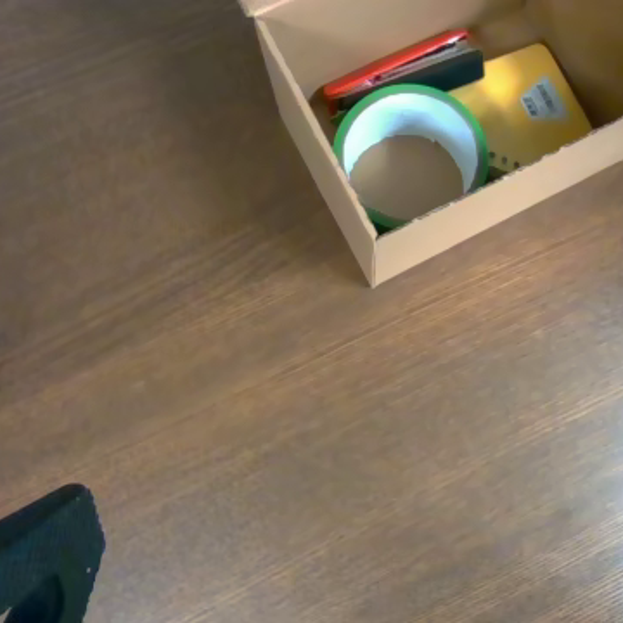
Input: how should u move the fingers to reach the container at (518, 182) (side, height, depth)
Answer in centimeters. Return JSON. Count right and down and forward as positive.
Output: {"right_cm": 7.0, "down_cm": -0.7, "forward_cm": 21.2}
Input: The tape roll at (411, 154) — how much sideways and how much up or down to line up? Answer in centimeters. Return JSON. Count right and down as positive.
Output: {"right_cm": 2.0, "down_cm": -0.3}
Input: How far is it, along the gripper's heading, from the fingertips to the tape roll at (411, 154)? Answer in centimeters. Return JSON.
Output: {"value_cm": 30.9}
